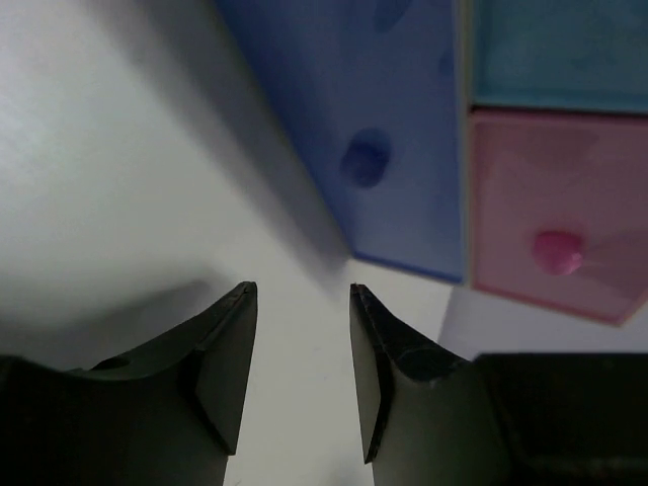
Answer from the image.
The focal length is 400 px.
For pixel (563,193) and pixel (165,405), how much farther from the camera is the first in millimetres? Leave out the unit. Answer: 82
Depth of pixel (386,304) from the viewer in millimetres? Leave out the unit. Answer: 387
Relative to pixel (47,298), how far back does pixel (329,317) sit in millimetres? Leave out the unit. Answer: 166
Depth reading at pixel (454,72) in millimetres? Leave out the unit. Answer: 115
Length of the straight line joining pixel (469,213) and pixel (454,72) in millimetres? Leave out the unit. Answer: 78
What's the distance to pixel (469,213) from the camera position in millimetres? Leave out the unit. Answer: 178
